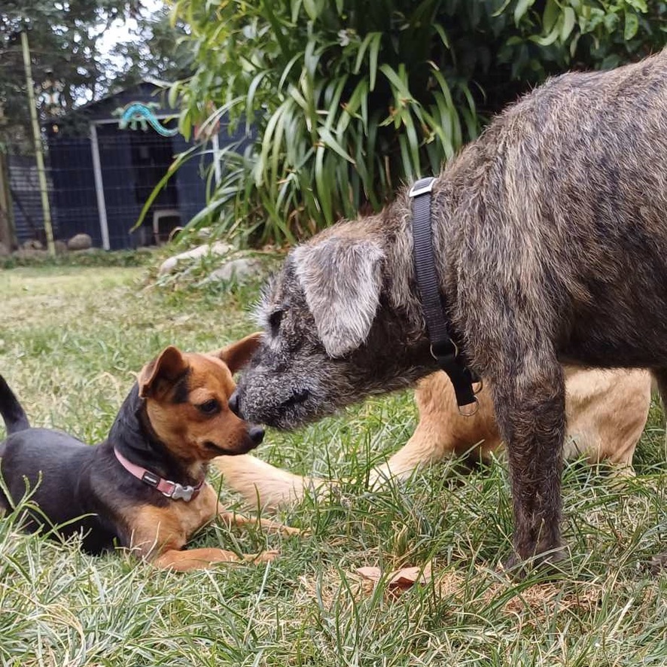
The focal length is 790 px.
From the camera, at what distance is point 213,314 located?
6.01 metres

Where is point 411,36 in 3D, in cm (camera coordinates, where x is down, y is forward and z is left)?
(-206, 552, -54)

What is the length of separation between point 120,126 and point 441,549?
13838 mm

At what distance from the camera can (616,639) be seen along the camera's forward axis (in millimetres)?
1851

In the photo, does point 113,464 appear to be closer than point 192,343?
Yes

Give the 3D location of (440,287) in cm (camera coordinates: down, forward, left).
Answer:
(-13, 225, -30)

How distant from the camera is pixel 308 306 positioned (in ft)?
8.01

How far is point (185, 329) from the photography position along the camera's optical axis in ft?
18.6

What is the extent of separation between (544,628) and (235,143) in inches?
263

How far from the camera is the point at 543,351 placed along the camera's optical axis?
6.74 ft

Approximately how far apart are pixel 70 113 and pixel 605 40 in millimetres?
11686

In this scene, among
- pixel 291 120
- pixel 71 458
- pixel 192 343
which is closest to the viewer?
pixel 71 458

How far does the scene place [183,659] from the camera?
5.90ft

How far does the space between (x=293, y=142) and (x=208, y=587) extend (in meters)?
4.29

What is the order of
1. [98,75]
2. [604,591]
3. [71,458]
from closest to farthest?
[604,591] → [71,458] → [98,75]

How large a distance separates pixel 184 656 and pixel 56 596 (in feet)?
1.49

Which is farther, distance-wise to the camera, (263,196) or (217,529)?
(263,196)

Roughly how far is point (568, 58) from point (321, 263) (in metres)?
3.82

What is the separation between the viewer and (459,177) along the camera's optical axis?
2.34 m

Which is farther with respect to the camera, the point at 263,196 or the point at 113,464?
the point at 263,196

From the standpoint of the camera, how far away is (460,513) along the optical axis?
2.54 metres

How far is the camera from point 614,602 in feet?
6.68

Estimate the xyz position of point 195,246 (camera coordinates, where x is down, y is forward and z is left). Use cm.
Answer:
(-86, 788, 137)
